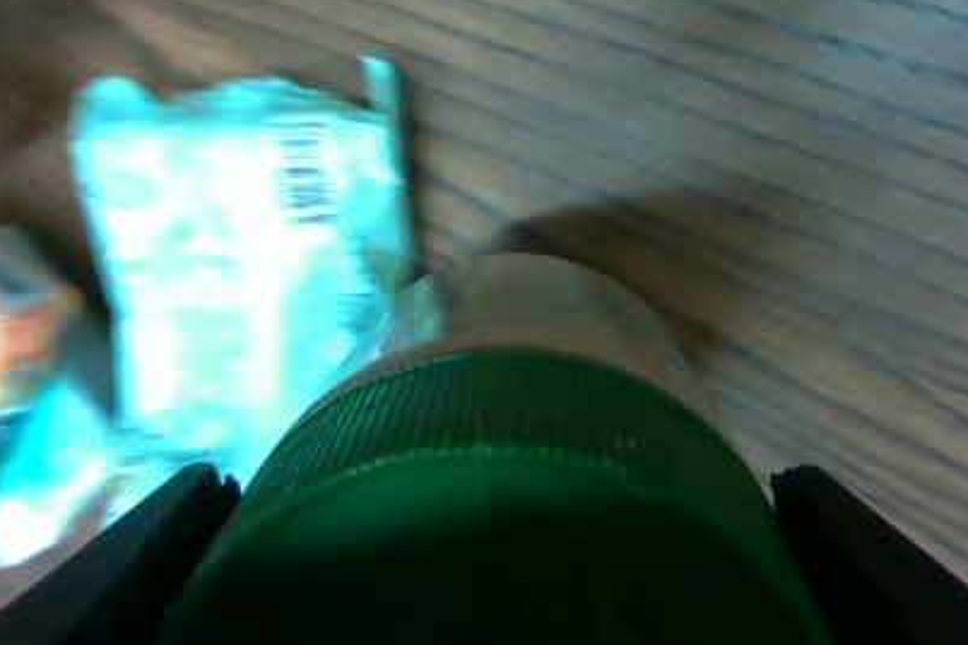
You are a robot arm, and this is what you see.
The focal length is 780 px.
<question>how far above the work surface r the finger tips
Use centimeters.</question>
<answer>8.2 cm</answer>
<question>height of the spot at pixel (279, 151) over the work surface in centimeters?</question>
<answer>2.0 cm</answer>
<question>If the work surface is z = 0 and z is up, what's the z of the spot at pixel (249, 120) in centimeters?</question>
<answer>1.8 cm</answer>
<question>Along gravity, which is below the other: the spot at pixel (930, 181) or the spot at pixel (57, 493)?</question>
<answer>the spot at pixel (930, 181)</answer>
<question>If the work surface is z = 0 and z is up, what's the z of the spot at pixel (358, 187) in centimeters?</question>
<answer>1.9 cm</answer>
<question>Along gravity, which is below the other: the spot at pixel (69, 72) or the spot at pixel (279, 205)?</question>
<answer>the spot at pixel (69, 72)</answer>
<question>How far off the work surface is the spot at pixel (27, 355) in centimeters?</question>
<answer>3.5 cm</answer>
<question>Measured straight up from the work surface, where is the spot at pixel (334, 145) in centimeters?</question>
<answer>2.0 cm</answer>
